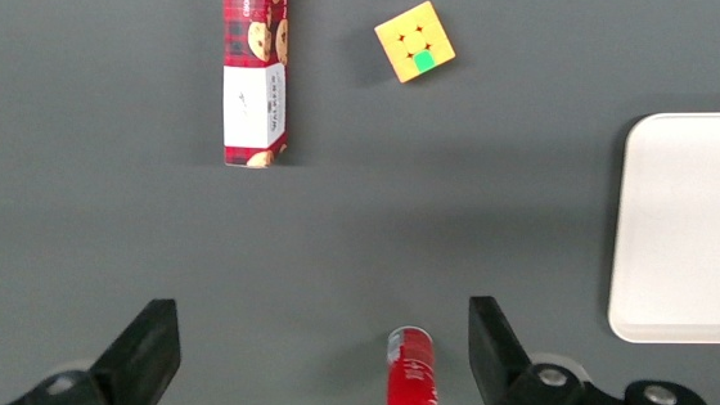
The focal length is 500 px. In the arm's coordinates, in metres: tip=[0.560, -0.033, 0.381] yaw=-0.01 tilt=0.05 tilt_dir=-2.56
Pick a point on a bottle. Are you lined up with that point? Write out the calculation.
Bottle: at (410, 358)
Spot straight below the gripper: (358, 119)
Offset right in the picture: about 0.053 m
Offset up in the picture: about -0.240 m
Picture right, in the arm's axes = (cos(yaw), sin(yaw)) = (cos(-0.01), sin(-0.01)) = (1.000, -0.010)
Picture up, in the arm's axes = (-sin(yaw), cos(yaw)) = (0.010, 1.000)
Move = offset right * picture right + offset up * picture up = 0.053 * (1.000, -0.010) + (-0.240) * (0.010, 1.000) = (0.051, -0.241) m
New position = tip + move = (0.560, -0.033) + (0.051, -0.241) = (0.611, -0.274) m
Distance to move = sqrt(0.051^2 + (-0.241)^2) = 0.246 m
Lined up (within 0.02 m)? 0.246 >= 0.02, so no
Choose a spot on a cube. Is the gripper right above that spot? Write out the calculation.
Cube: at (413, 39)
Spot straight below the gripper: (358, 119)
Offset right in the picture: about 0.053 m
Offset up in the picture: about 0.084 m
Picture right, in the arm's axes = (cos(yaw), sin(yaw)) = (cos(-0.01), sin(-0.01)) = (1.000, -0.010)
Picture up, in the arm's axes = (-sin(yaw), cos(yaw)) = (0.010, 1.000)
Move = offset right * picture right + offset up * picture up = 0.053 * (1.000, -0.010) + 0.084 * (0.010, 1.000) = (0.054, 0.083) m
New position = tip + move = (0.560, -0.033) + (0.054, 0.083) = (0.614, 0.050) m
Distance to move = sqrt(0.054^2 + 0.083^2) = 0.099 m
Lined up (within 0.02 m)? 0.099 >= 0.02, so no
